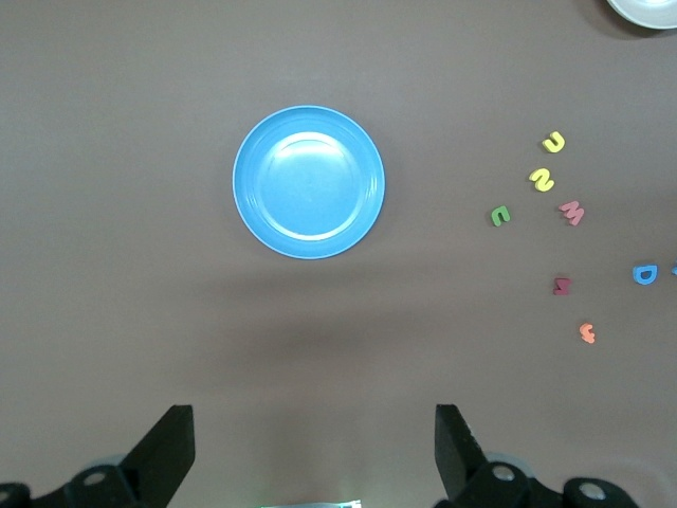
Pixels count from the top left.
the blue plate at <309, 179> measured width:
20 centimetres
